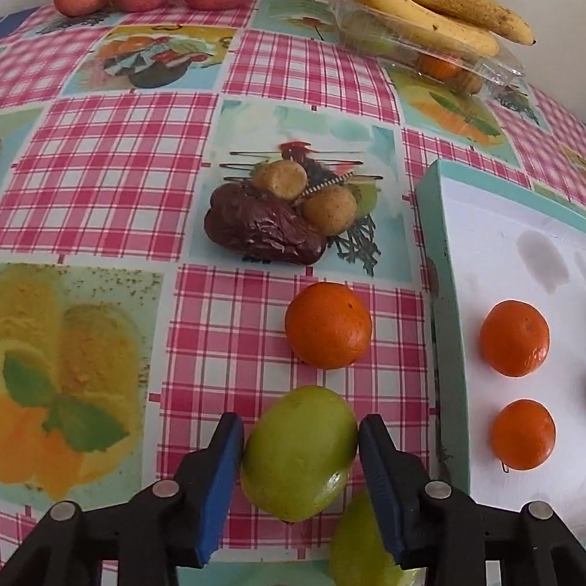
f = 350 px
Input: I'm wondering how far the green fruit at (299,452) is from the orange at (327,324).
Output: ~1.9 inches
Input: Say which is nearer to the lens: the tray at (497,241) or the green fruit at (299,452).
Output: the green fruit
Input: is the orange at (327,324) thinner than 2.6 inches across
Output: yes
